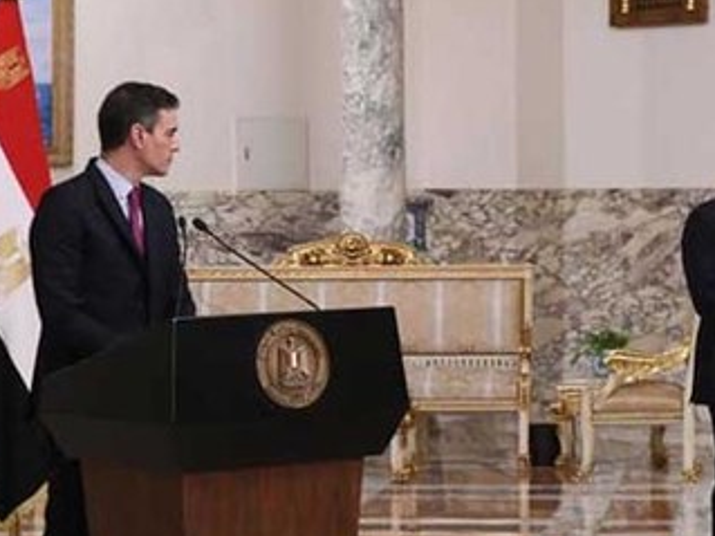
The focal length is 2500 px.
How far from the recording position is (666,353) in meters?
13.0

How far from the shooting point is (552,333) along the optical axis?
15021mm

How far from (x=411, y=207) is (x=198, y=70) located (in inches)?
60.5

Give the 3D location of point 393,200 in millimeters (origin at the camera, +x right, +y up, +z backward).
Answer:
(201, 377, -14011)

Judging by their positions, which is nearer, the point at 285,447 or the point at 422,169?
the point at 285,447

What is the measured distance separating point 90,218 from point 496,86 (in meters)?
9.66

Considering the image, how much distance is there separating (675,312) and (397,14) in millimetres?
2434

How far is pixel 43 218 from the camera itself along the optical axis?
588cm

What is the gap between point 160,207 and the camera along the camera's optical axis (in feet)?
19.7

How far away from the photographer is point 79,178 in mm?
5895

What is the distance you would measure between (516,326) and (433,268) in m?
0.53

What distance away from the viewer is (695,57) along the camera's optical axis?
1456 centimetres

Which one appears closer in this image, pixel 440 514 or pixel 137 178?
pixel 137 178

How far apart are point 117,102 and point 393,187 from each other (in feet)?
27.0

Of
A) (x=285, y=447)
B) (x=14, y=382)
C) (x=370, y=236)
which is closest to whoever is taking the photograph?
(x=285, y=447)

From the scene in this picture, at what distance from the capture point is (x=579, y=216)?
1495 cm

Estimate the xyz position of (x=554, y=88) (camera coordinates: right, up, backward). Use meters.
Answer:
(1.20, 1.09, -15.13)

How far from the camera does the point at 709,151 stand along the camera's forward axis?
1451 cm

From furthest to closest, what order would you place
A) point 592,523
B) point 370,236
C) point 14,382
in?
point 370,236
point 592,523
point 14,382

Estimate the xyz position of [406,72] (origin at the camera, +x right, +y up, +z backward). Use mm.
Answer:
(310, 1224, -15675)

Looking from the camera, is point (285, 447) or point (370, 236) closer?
point (285, 447)

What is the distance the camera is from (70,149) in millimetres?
14714

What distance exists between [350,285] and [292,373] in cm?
779
